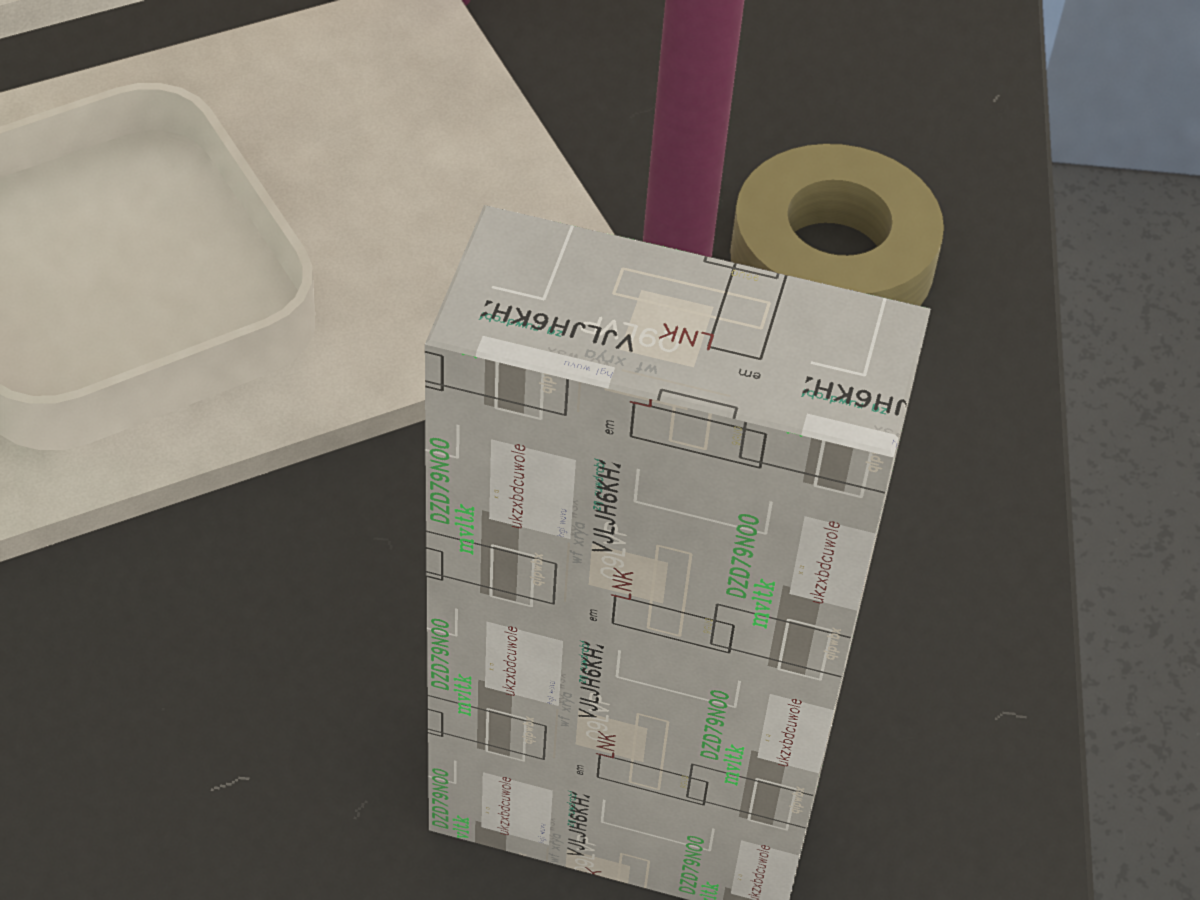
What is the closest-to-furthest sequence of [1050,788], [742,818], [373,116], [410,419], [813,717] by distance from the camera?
1. [813,717]
2. [742,818]
3. [1050,788]
4. [410,419]
5. [373,116]

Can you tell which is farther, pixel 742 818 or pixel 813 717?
pixel 742 818

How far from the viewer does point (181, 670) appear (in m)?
0.639

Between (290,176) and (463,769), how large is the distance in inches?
9.26

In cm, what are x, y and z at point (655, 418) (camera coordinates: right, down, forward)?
(1.1, -0.6, 46.3)

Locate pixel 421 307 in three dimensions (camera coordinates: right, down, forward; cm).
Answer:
(-5.3, -4.2, 71.1)

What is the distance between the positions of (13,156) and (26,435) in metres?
0.106

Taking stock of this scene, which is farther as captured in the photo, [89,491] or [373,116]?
[373,116]

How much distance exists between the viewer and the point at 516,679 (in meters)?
0.547

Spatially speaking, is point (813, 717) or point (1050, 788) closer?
point (813, 717)

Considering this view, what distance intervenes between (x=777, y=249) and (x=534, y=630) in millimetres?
225

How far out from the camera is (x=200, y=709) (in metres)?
0.631

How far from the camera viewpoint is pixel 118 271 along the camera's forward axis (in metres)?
0.710

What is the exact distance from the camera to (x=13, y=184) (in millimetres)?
730

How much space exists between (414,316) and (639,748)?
19.9 centimetres

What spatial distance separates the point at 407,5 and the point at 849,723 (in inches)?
11.76

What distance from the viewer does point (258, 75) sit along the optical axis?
2.525ft

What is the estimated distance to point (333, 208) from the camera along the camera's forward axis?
0.735 meters

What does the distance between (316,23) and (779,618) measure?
0.358m

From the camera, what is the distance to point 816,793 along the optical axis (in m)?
0.625

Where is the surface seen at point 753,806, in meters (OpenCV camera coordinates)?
(0.036, 0.083, 0.561)

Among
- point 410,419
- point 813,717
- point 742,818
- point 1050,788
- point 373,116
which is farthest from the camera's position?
point 373,116

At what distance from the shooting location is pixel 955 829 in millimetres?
620
